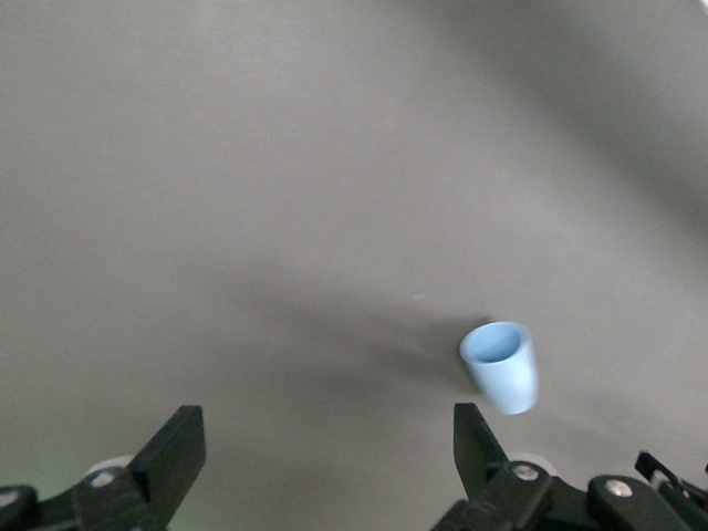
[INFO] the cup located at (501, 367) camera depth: 0.51 m
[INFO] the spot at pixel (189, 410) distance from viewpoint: 0.15 m
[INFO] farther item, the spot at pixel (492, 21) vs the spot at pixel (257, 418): the spot at pixel (257, 418)
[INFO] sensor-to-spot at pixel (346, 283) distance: 0.52 m
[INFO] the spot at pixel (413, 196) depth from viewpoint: 0.50 m
